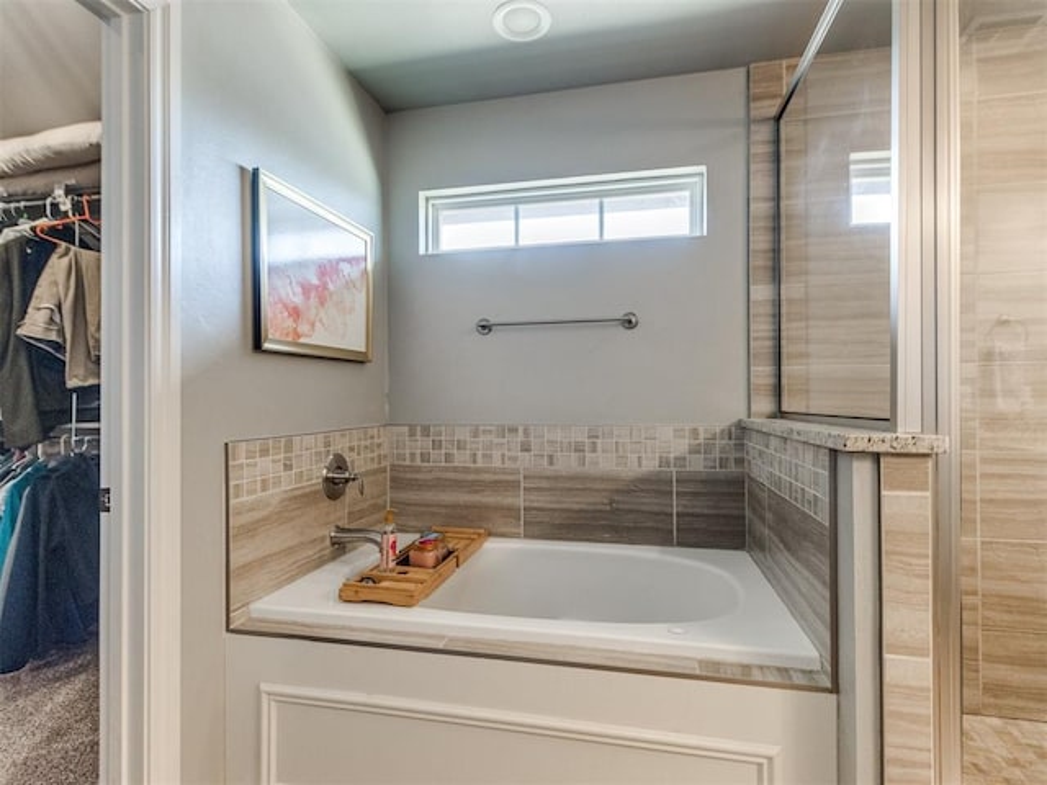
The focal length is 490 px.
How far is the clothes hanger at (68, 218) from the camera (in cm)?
170.0
